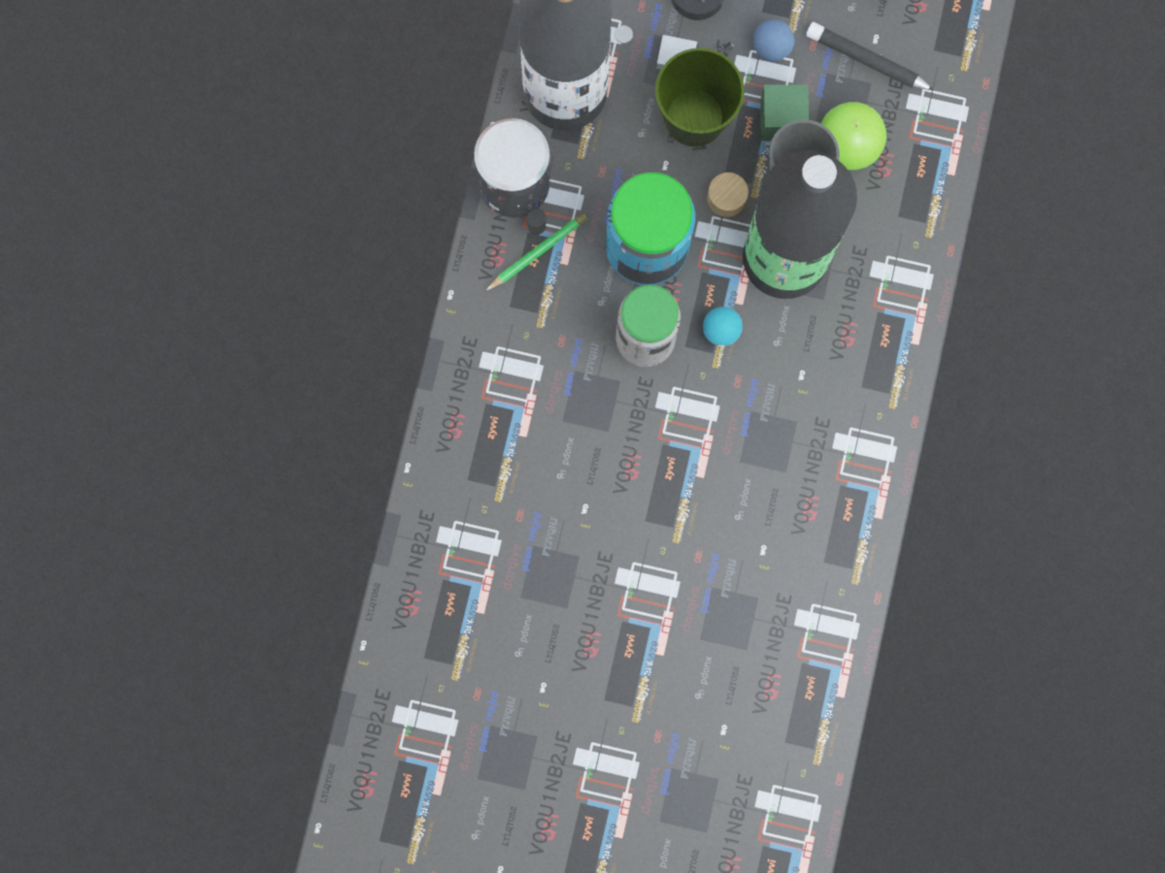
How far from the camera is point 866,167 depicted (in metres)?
2.29

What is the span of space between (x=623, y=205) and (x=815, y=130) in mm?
218

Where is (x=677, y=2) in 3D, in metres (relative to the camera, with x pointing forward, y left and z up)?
(2.294, -0.099, 0.453)

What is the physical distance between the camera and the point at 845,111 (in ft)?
7.33

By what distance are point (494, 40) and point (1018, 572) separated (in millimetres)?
1073

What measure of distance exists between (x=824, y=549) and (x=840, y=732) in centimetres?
18.4

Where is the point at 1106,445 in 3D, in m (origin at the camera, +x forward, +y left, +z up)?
(3.110, -0.740, -0.013)

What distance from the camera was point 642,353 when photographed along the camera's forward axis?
2180 mm

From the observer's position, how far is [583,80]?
214.1 cm

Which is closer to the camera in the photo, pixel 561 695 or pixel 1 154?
pixel 561 695

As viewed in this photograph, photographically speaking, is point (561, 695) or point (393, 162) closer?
point (561, 695)

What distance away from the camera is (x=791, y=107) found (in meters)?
2.25

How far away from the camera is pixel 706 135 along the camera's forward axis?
221.3 cm

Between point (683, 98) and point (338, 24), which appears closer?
point (683, 98)

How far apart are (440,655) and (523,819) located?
0.18m

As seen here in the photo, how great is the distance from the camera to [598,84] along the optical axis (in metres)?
2.19

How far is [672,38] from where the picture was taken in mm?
2289
